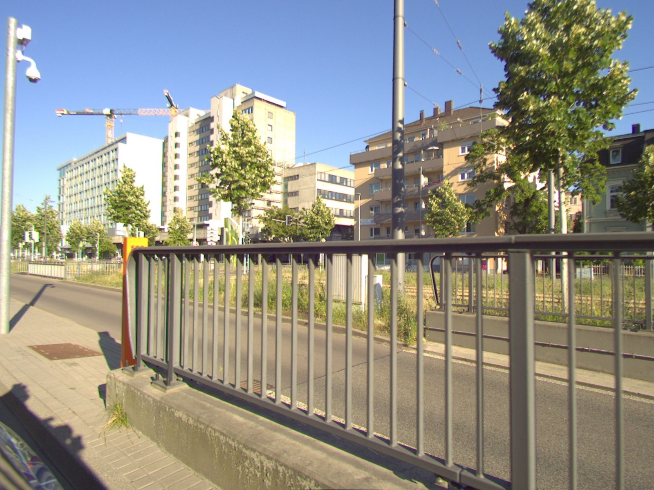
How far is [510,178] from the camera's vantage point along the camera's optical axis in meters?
39.5

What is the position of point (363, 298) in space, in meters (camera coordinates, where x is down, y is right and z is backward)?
(1.16, 0.83, -9.01)

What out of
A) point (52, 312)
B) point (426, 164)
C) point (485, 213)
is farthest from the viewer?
point (426, 164)

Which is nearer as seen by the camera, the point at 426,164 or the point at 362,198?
the point at 426,164

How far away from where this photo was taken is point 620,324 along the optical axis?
6543mm

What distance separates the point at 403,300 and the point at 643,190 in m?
15.6

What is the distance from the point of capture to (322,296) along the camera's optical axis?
10.1 m

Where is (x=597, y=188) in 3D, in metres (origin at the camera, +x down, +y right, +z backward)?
(-4.30, 21.11, -31.11)

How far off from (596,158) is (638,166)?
68.8 feet

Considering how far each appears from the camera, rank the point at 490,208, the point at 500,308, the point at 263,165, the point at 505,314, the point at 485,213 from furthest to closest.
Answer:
the point at 490,208 → the point at 485,213 → the point at 263,165 → the point at 505,314 → the point at 500,308

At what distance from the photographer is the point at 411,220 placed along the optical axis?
46745mm

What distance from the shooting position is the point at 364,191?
176 feet

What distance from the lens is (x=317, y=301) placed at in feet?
32.5

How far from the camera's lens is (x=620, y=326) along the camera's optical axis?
6516 millimetres

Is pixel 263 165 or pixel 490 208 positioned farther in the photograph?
pixel 490 208

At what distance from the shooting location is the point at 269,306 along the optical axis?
1066 cm

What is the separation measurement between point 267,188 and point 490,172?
31995mm

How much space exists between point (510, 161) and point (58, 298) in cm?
3724

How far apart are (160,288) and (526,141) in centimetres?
1286

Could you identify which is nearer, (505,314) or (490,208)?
(505,314)

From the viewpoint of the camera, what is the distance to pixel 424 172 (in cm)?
4700

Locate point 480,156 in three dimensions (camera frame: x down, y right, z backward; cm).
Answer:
(-797, 1415, -3715)

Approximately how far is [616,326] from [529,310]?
1.63 m
